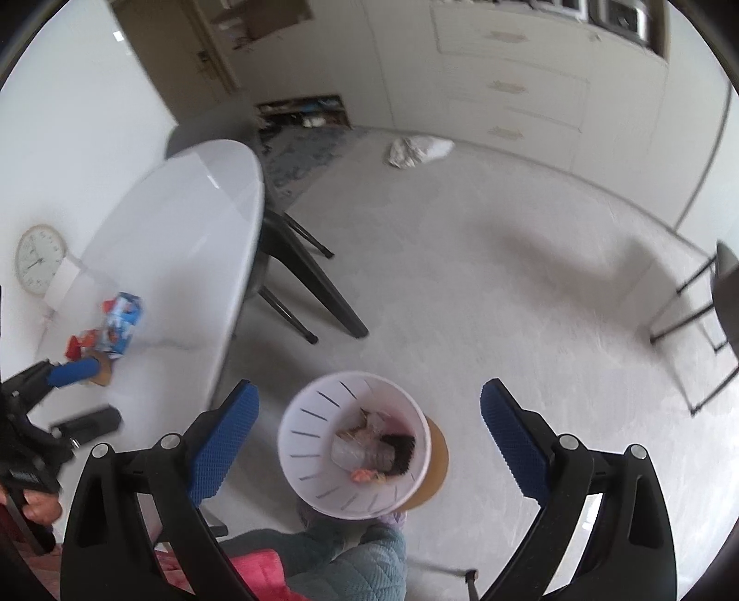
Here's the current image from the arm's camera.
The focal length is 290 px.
pink scrap visible? (yes/no)
=> Yes
Report the point-to-point distance between pixel 204,474 and pixel 291,205. (Unit: centimeters) Reply in plain English.
=> About 170.5 centimeters apart.
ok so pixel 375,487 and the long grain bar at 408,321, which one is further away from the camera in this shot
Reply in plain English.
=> I can't see the long grain bar here.
Locate a crumpled white bag and estimate the distance from the camera (centimeters).
=> 418,150, 145.6 centimeters
In this picture, how far from the camera is pixel 597,248 (centimeters)? Reply in plain English.
=> That's 99.0 centimeters.
Point to a white slotted trash bin.
=> 314,444
Point to a dark wrapper.
=> 400,456
